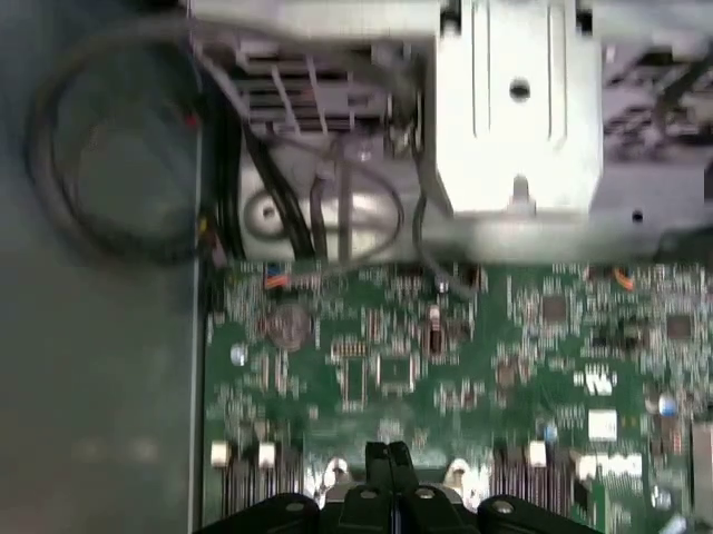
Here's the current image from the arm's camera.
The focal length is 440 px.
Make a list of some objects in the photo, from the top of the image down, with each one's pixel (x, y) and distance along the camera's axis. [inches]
1. silver metal bracket: [518, 86], 5.0 in
2. black cable: [223, 132], 8.6 in
3. silver metal chassis: [517, 164], 4.9 in
4. black cable: [285, 200], 8.6 in
5. black cable: [316, 218], 8.7 in
6. black cable: [87, 234], 4.4 in
7. green circuit board: [576, 392], 8.0 in

